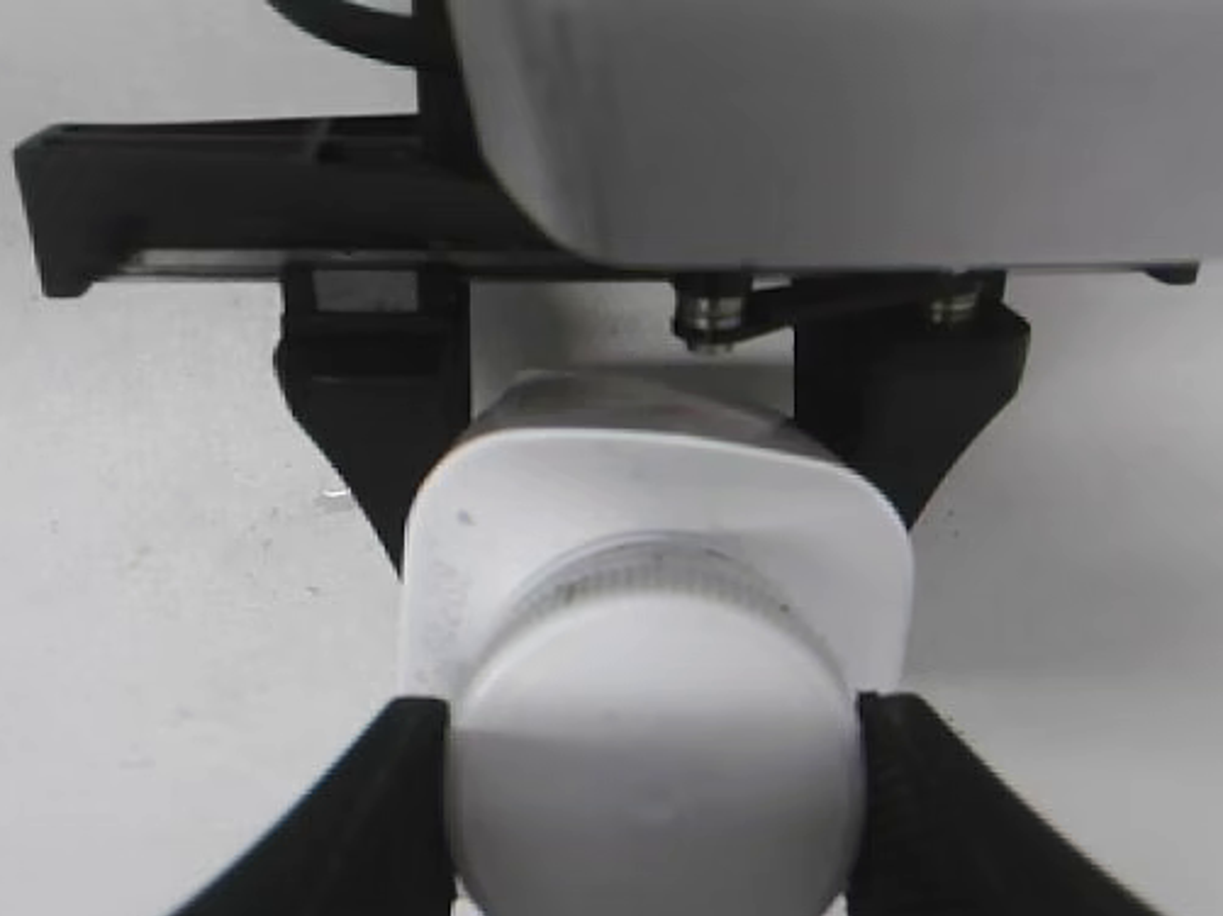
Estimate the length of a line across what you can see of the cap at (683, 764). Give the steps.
Real size: about 3.6 cm
Opposite edges: (449, 764), (858, 764)
Size in pixels = 858 - 449 = 409 px
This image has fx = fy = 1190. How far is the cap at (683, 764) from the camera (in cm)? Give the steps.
Distance from the camera = focal length * real size / size in pixels = 1190 * 3.6 / 409 = 10.5 cm
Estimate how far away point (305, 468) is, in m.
0.215
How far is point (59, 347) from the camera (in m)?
0.211
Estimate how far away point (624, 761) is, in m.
0.105
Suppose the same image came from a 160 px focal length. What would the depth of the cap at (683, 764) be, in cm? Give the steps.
Distance from the camera = focal length * real size / size in pixels = 160 * 3.6 / 409 = 1.4 cm
